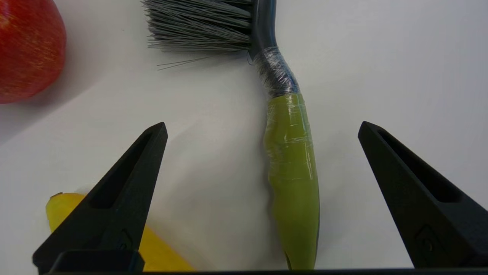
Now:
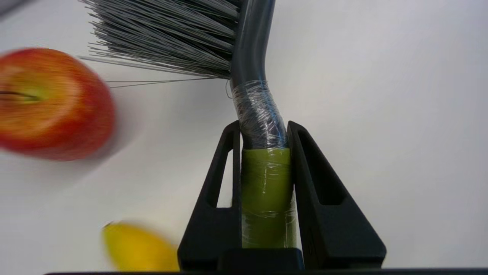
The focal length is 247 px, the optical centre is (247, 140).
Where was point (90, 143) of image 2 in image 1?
[19, 80]
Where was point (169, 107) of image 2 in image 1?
[145, 41]
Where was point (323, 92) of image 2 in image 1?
[355, 38]
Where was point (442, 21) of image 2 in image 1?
out of view
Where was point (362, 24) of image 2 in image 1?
out of view
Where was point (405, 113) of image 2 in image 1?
[455, 76]
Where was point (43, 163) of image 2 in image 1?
out of view
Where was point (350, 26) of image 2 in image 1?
out of view
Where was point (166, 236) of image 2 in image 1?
hidden
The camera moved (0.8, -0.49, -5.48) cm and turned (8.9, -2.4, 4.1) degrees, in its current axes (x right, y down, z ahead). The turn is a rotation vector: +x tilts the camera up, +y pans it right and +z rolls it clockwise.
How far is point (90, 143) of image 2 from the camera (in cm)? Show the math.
Match in image 1: (19, 80)
Lens distortion: small
Corrected for the turn = (19, 80) rotated by (-8.9, 2.4, -4.1) degrees = (39, 136)
Disparity in x = 39 - 90 = -51 px
Pixels from centre = 39 - 247 = -208 px
Depth = (focal length * move right - pixels from centre * move ahead) / disparity = (247 * 0.8 - (-208) * (-5.48)) / (-51) = (197.6 - 1139.84) / (-51) = -942.24 / (-51) = 18.5 cm
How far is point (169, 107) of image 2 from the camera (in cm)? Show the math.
Match in image 1: (145, 41)
Lens distortion: small
Corrected for the turn = (145, 41) rotated by (-8.9, 2.4, -4.1) degrees = (156, 91)
Disparity in y = 91 - 107 = -16 px
Pixels from centre = 91 - 140 = -49 px
Depth = (focal length * move down - pixels from centre * move ahead) / disparity = (247 * (-0.49) - (-49) * (-5.48)) / (-16) = (-121.03 - 268.52) / (-16) = -389.55 / (-16) = 24.3 cm
